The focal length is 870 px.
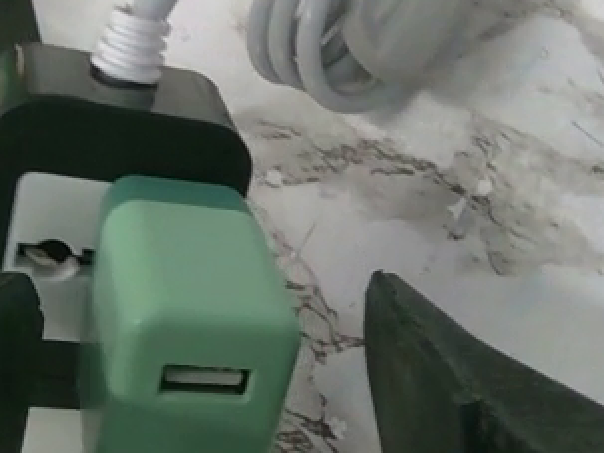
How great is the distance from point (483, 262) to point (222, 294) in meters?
0.131

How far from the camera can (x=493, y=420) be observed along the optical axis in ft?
0.280

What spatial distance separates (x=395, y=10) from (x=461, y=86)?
0.040 m

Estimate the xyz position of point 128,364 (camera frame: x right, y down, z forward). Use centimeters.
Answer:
(-2.7, 2.1, 13.1)

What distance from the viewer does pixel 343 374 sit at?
26.7 cm

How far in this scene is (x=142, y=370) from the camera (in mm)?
132

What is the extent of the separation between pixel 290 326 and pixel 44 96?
0.059 m

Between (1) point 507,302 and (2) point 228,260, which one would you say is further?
(1) point 507,302

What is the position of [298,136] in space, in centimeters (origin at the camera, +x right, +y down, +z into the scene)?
(-0.2, -2.9, 27.6)

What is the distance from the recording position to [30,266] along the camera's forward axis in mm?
159

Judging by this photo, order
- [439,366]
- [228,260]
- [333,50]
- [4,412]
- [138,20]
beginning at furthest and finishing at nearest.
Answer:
1. [333,50]
2. [138,20]
3. [228,260]
4. [4,412]
5. [439,366]

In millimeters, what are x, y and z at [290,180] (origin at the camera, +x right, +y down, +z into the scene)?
(-5, -15, 276)

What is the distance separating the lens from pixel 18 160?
151mm

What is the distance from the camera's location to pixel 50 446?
17.2cm

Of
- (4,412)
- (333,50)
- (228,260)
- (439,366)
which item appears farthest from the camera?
(333,50)

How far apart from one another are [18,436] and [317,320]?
0.149 metres

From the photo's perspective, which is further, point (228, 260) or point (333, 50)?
point (333, 50)

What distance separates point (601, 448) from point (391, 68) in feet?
0.544

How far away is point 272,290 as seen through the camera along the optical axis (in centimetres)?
14.1

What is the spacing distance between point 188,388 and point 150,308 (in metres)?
0.016

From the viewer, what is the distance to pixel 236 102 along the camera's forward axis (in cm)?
28.6

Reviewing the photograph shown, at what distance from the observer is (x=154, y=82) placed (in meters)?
0.170

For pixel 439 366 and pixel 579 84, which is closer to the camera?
pixel 439 366
